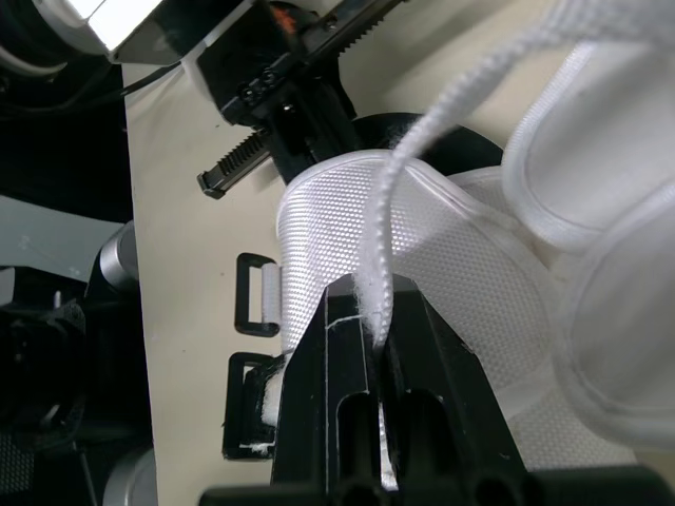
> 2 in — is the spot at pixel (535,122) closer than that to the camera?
No.
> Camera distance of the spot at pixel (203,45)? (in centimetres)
That's 15.1 cm.
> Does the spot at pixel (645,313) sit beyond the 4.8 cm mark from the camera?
Yes.
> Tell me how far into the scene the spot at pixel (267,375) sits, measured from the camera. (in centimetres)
13.6 cm.
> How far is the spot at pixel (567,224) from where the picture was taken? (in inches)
Looks like 4.8 in.
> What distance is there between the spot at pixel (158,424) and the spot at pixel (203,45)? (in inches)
Estimated: 7.2 in.
